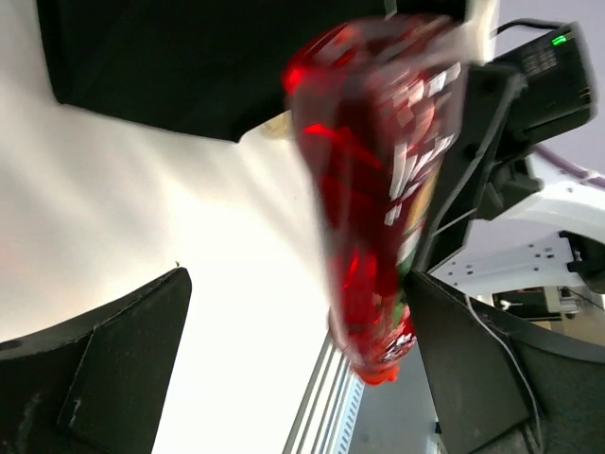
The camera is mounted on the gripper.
Q1. The red bottle right of the gripper? Answer yes or no.
A1. yes

Q2. How far forward, along the gripper's axis, is the red bottle from the tips of the jaws?
A2. 0.4 inches

